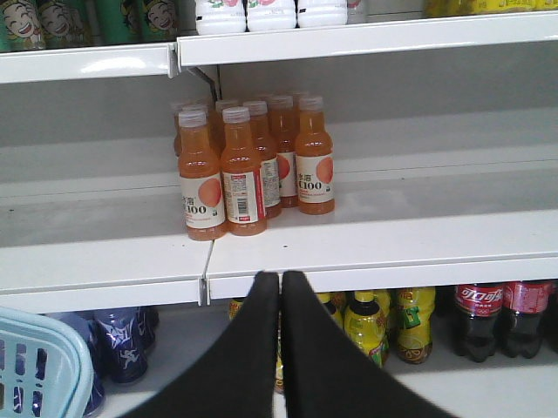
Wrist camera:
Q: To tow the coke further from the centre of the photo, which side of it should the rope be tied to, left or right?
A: right
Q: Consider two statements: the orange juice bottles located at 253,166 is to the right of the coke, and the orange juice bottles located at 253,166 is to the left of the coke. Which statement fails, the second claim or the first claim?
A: the first claim
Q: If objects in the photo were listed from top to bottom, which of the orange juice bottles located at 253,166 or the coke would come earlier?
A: the orange juice bottles
